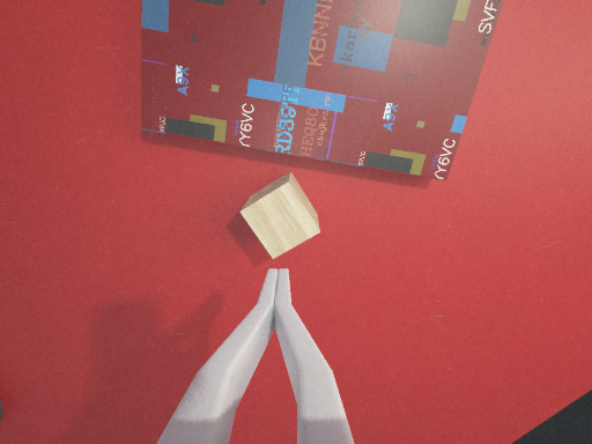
Q: what depth is the block at pixel (x=281, y=215) at
A: 228 mm
Q: How much distance lies between the block at pixel (x=281, y=215) and the book at pixel (x=318, y=76), point to point?
A: 105 mm
Q: Guess how far pixel (x=183, y=109) is from the lens.
A: 232 mm
Q: Which sits closer to the camera, pixel (x=532, y=238) or the book at pixel (x=318, y=76), in this frame?
A: the book at pixel (x=318, y=76)
Q: Relative to the camera, is pixel (x=275, y=58) farther off than pixel (x=211, y=220)? True or false?
A: false
Q: i need the depth for pixel (x=139, y=46)
A: 241 mm
Q: What distance is there between pixel (x=275, y=58) and pixel (x=139, y=46)?
A: 113 mm
